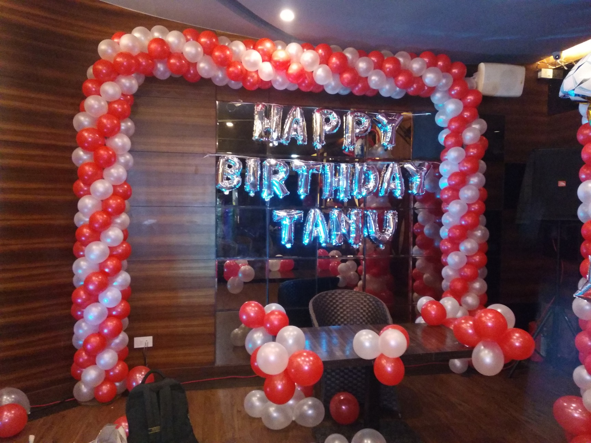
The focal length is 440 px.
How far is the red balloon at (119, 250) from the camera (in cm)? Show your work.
Edge pixels: (109, 250), (131, 250)
Actual size: about 16.9 cm
Apparent size = 131 - 109 = 22 px
Depth = focal length * actual size / apparent size = 440 * 16.9 / 22 = 338.0 cm
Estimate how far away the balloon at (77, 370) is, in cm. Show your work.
Edge pixels: (76, 363), (76, 379)
Actual size: about 12.7 cm
Apparent size = 379 - 363 = 16 px
Depth = focal length * actual size / apparent size = 440 * 12.7 / 16 = 349.2 cm
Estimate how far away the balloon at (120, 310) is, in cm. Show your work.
Edge pixels: (107, 308), (130, 308)
Actual size: about 17.7 cm
Apparent size = 130 - 107 = 23 px
Depth = focal length * actual size / apparent size = 440 * 17.7 / 23 = 338.6 cm
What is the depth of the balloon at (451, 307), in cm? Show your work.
Edge pixels: (446, 296), (455, 317)
Actual size: about 15.9 cm
Apparent size = sqrt((455 - 446)^2 + (317 - 296)^2) = 23 px
Depth = focal length * actual size / apparent size = 440 * 15.9 / 23 = 304.2 cm
